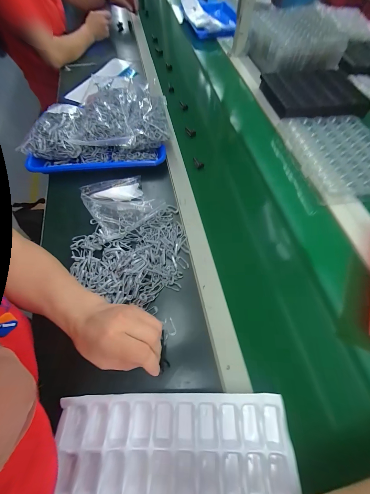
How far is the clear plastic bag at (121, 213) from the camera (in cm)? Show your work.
Endpoints: (102, 236), (162, 202)
Actual size ≈ 15.5 cm
Size in the image = √((162 - 102)² + (236 - 202)²) = 69 px
Focal length ≈ 200 px
Depth = focal length × actual size / size in the image = 200 × 15.5 / 69 = 44.9 cm
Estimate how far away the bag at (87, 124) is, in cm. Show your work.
Endpoints: (18, 149), (168, 126)
Actual size ≈ 39.0 cm
Size in the image = √((168 - 18)² + (149 - 126)²) = 152 px
Depth = focal length × actual size / size in the image = 200 × 39.0 / 152 = 51.3 cm
